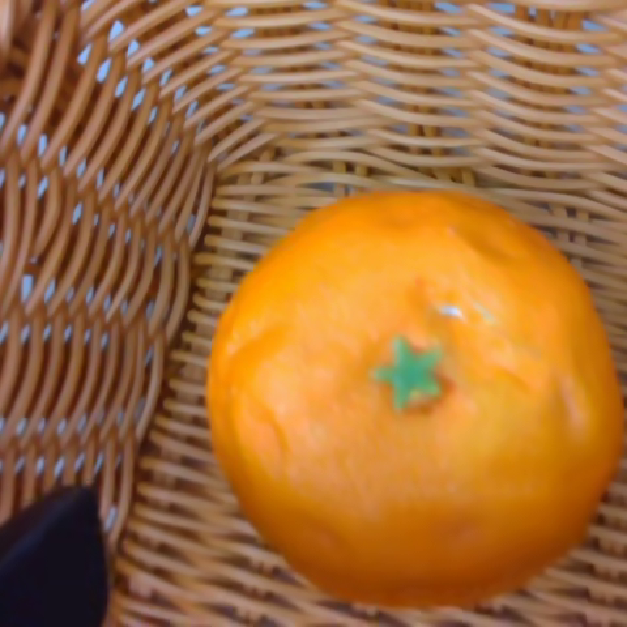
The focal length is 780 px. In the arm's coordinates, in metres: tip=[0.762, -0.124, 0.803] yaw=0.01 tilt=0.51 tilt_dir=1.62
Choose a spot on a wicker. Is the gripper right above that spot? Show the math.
Wicker: pixel (148, 143)
Spot straight below the gripper: (406, 513)
Gap right in the image ≈ -0.054 m
Gap up in the image ≈ 0.075 m
Image right, in the arm's axes = (cos(yaw), sin(yaw)) = (cos(0.01), sin(0.01)) = (1.000, 0.010)
Image up, in the arm's axes = (-sin(yaw), cos(yaw)) = (-0.010, 1.000)
Move = gap right × image right + gap up × image up = -0.054 × (1.000, 0.010) + 0.075 × (-0.010, 1.000) = (-0.055, 0.074) m
New position = tip + move = (0.762, -0.124) + (-0.055, 0.074) = (0.707, -0.050) m
Distance to move = √((-0.055)² + 0.074²) = 0.092 m
Lined up (within 0.02 m)? 0.092 ≥ 0.02, so no
